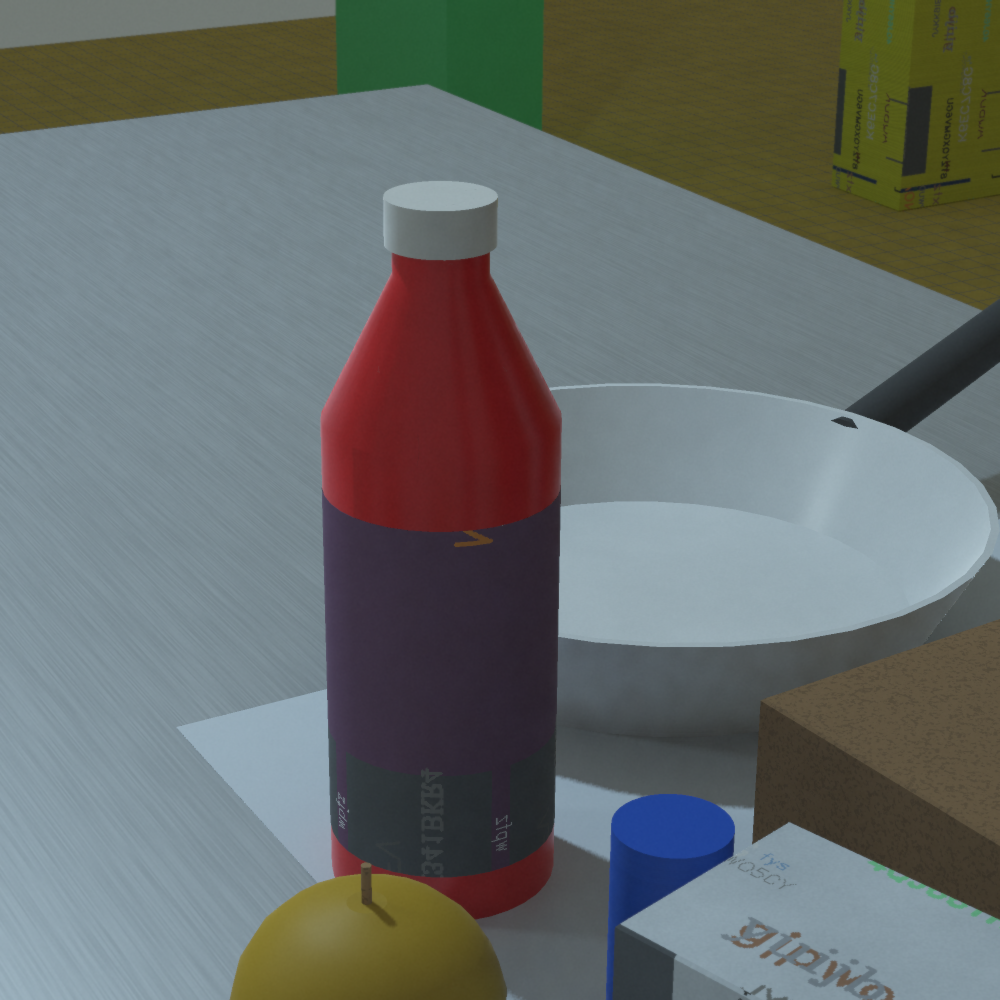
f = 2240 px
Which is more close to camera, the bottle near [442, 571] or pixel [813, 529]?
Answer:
the bottle near [442, 571]
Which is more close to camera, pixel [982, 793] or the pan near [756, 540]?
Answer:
pixel [982, 793]
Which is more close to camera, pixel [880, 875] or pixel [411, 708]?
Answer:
pixel [880, 875]
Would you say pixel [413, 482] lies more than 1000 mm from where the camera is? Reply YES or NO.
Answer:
NO
